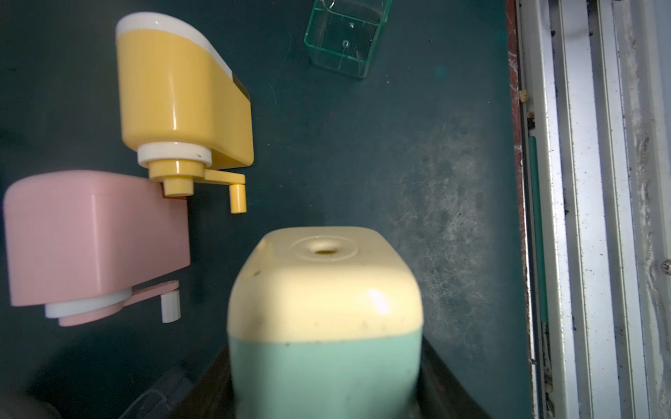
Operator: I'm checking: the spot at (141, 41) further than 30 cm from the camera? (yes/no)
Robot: no
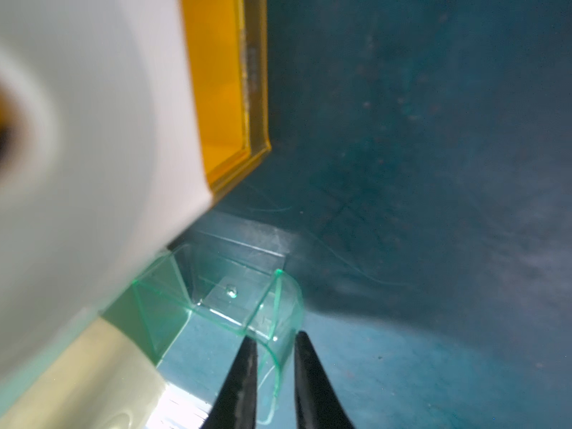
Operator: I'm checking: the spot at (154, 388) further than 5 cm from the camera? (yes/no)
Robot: yes
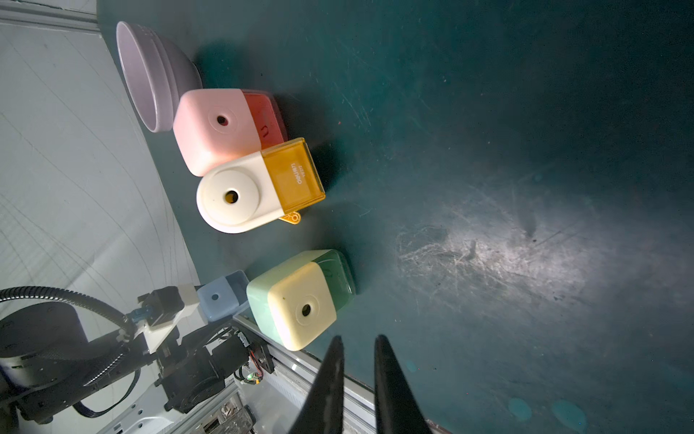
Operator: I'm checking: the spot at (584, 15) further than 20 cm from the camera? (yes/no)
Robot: no
